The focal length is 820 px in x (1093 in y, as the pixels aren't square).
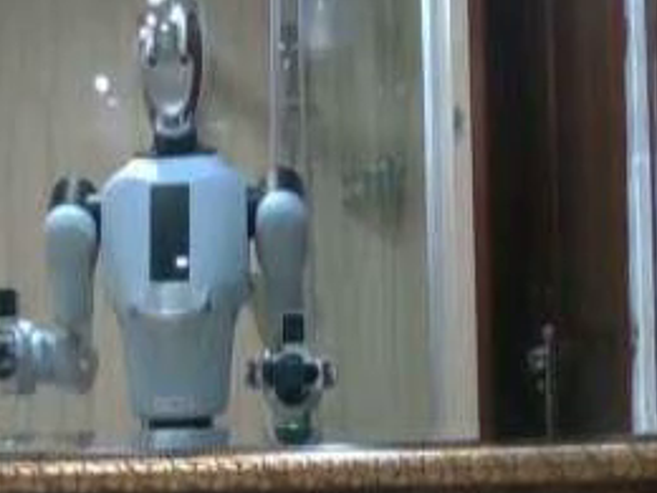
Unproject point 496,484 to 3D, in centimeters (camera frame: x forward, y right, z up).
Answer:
(69.0, 13.6, -14.8)

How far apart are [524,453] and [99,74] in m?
2.155

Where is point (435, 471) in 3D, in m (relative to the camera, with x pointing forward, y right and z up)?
(0.685, 0.086, -0.140)

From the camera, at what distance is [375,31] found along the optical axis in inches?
89.71

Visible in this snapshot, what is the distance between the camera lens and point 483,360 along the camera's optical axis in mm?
1691

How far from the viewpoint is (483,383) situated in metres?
1.689

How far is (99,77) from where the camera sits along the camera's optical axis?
2568 mm

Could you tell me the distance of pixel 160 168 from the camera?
1356mm

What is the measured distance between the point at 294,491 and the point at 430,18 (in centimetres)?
160.2

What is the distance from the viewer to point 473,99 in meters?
1.745

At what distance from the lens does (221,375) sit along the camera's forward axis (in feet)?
4.798

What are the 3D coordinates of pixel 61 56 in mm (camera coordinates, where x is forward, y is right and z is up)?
(2574, -861, 455)

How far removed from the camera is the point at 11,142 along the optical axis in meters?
2.524

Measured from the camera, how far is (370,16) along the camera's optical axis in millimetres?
2280
